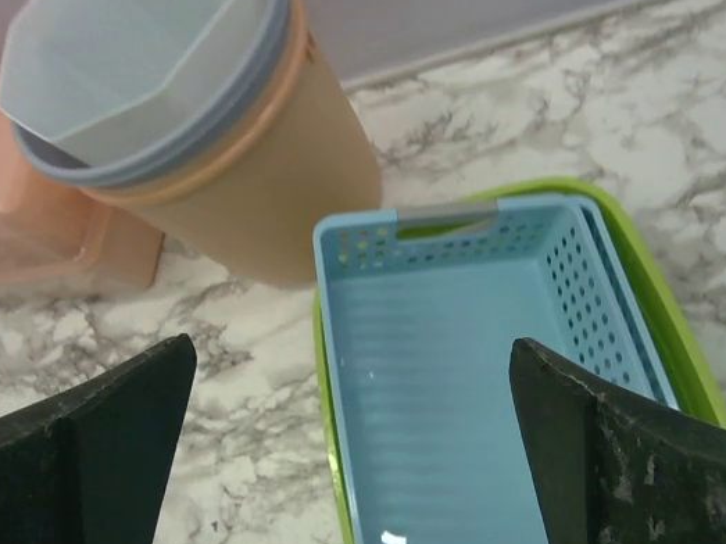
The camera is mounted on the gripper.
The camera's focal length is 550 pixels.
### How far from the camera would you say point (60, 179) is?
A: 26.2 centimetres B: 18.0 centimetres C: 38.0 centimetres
C

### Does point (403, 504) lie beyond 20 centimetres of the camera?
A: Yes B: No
A

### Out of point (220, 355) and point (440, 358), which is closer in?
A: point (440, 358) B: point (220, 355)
A

